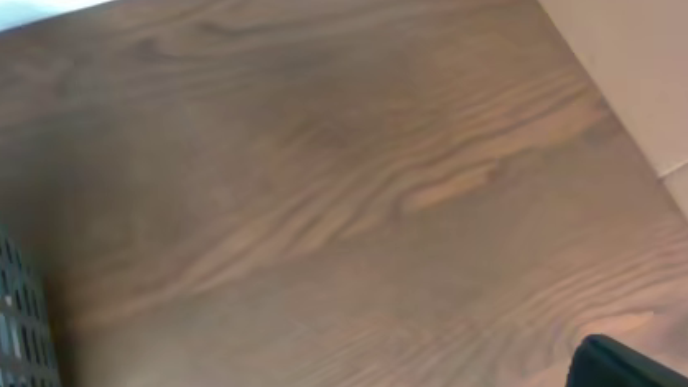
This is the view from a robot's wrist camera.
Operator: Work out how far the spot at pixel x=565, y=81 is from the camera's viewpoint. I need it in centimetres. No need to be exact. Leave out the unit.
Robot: 64
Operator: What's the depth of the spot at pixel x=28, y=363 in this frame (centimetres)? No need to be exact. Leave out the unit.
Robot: 7
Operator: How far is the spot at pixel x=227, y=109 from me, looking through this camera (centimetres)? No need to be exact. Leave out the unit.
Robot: 56
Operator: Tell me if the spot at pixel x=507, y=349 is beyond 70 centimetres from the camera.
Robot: Nope.
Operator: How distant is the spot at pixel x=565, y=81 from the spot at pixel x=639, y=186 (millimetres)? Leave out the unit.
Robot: 139
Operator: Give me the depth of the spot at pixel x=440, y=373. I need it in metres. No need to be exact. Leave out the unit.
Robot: 0.50
